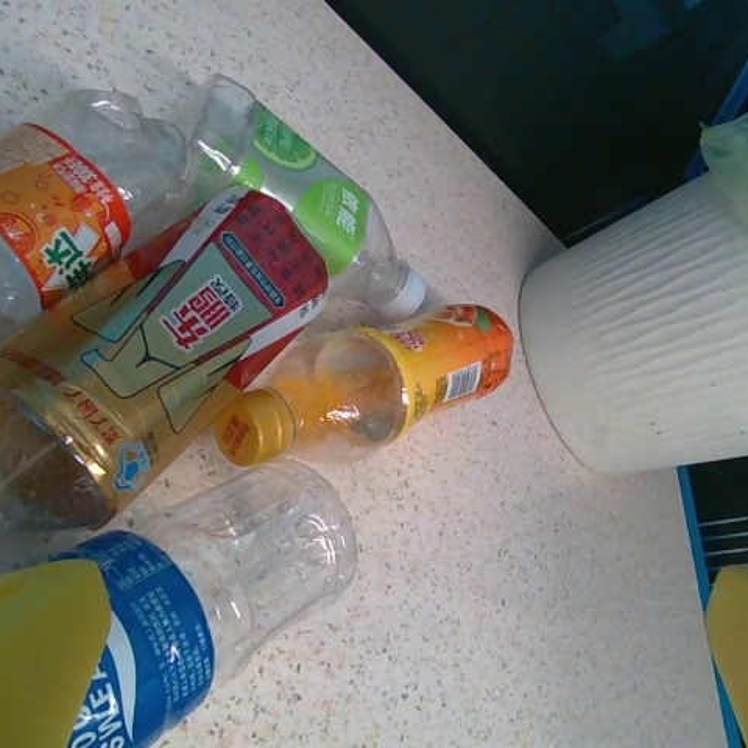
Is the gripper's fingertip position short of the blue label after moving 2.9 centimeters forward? yep
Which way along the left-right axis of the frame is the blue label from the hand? left
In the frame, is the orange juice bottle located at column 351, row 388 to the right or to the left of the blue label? right
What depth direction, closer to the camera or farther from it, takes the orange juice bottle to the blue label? closer
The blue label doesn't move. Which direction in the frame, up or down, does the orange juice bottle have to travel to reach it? down
